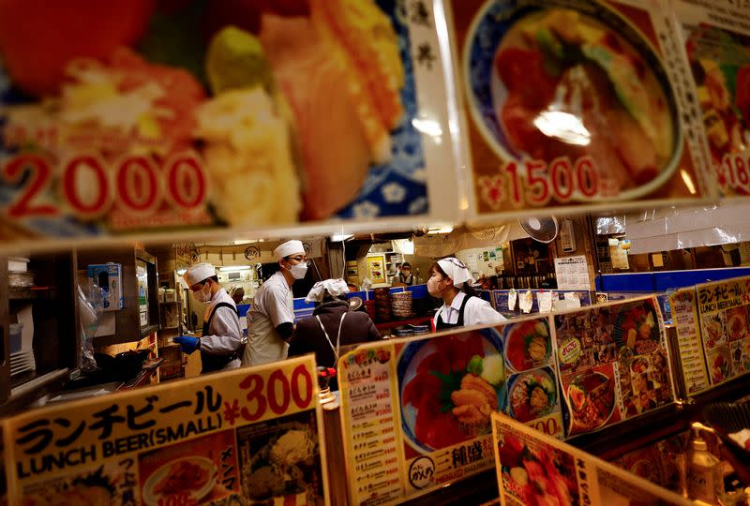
Need to know how long the white chef hat at (329, 287) is before moving on. Use a full sentence. Answer: Measured end to end, the white chef hat at (329, 287) is approximately 0.25 metres.
what is distance between the chef wearing face mask at (275, 308) and the white chef hat at (329, 287)
Use a full sentence. Answer: The real-world distance between the chef wearing face mask at (275, 308) and the white chef hat at (329, 287) is approximately 0.34 metres.
